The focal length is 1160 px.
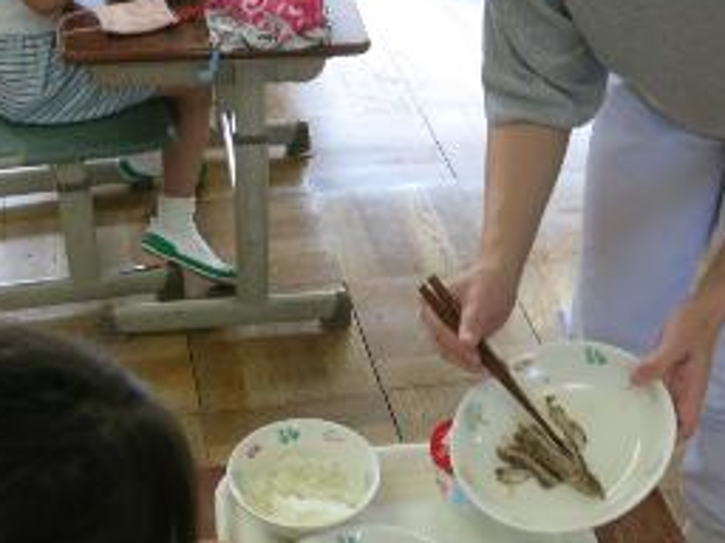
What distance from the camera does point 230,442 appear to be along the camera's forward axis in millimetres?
2228

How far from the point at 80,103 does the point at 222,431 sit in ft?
2.26

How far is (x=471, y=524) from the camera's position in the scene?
1171 mm

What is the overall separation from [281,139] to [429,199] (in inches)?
17.1

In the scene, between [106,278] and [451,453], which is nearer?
[451,453]

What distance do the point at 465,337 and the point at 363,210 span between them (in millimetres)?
1644

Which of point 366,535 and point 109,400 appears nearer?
point 109,400

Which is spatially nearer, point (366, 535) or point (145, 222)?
point (366, 535)

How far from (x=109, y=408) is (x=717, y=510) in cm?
118

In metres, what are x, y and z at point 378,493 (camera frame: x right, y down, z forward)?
(0.02, 0.23, 1.20)

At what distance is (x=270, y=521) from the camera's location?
3.72ft

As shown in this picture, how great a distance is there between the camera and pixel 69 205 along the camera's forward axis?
2385mm

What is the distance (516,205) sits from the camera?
1.40 meters

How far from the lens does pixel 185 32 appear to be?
2.02 meters

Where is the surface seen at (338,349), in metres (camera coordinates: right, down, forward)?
(-0.05, 0.17, 2.47)

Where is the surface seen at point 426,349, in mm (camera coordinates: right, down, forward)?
(136, 168, 2466)

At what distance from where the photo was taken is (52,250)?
272cm

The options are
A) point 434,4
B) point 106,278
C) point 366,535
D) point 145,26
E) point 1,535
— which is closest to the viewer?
point 1,535

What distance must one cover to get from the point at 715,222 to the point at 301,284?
1.28 meters

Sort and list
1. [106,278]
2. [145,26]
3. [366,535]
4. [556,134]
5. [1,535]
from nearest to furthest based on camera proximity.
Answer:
[1,535] < [366,535] < [556,134] < [145,26] < [106,278]

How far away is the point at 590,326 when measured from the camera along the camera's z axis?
5.53ft

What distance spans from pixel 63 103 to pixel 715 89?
1.41 m

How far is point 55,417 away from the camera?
776 mm
